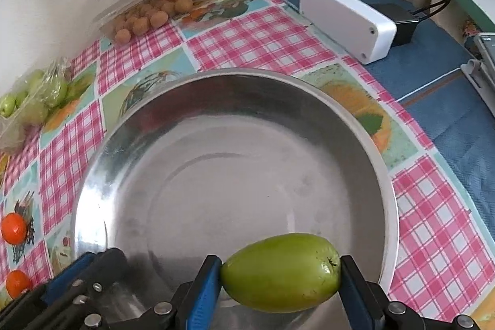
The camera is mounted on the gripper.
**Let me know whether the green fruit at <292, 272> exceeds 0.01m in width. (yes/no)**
yes

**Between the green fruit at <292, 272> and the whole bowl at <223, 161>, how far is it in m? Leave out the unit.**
0.111

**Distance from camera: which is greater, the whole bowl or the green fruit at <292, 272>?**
whole bowl

